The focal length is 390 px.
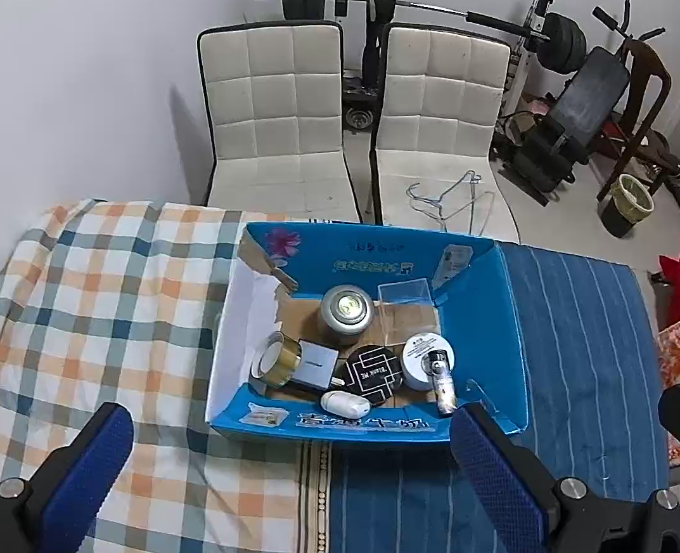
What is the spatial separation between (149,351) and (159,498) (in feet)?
0.69

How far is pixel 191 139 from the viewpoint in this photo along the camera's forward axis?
4.236 feet

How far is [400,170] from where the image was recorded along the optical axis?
1.17 meters

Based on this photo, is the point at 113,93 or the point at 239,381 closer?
the point at 239,381

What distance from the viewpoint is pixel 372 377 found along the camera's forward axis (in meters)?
0.48

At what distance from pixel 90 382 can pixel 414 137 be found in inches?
44.25

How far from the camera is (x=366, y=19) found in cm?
168.5

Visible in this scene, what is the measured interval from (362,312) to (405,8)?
190.3cm

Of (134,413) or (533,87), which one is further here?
(533,87)

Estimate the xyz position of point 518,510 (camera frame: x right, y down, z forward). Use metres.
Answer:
(0.044, 0.053, 0.072)

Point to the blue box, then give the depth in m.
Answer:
[509,330], 0.440 m

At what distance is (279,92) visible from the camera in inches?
40.69

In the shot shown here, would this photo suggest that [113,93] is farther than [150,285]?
Yes

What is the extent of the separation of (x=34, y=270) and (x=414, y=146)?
1118 mm

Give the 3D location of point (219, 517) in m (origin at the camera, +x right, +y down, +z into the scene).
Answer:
(-0.137, 0.291, 0.387)

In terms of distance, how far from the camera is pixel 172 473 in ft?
1.34

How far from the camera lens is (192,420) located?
448 mm

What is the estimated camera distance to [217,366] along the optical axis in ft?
1.29
